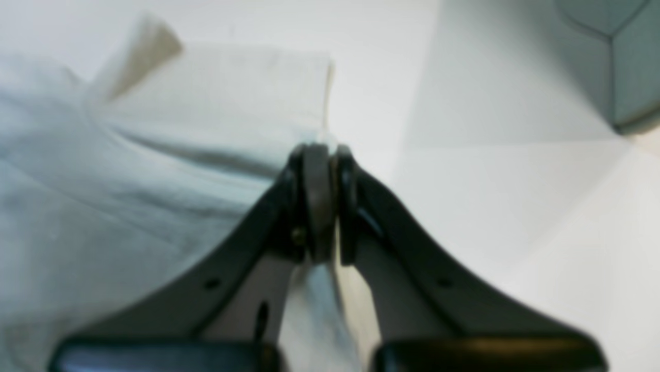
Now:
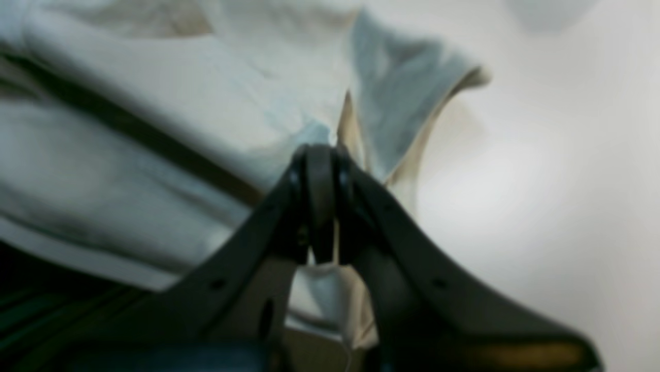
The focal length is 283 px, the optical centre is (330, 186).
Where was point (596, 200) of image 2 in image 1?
out of view
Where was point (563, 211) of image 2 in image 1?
out of view
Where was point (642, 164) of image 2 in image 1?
out of view
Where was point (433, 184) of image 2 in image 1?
out of view
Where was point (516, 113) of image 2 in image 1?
out of view
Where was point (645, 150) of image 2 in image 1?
out of view
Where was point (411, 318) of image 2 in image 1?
on the gripper
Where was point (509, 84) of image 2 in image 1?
out of view
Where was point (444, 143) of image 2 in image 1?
out of view
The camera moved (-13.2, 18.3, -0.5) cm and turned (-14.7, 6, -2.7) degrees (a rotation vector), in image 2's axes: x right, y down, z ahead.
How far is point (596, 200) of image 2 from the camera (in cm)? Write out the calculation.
Same point in image 1: out of view, so can't triangulate
Estimated depth ≈ 21.8 cm
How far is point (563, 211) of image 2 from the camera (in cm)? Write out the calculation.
Same point in image 1: out of view, so can't triangulate
Estimated depth ≈ 21.3 cm
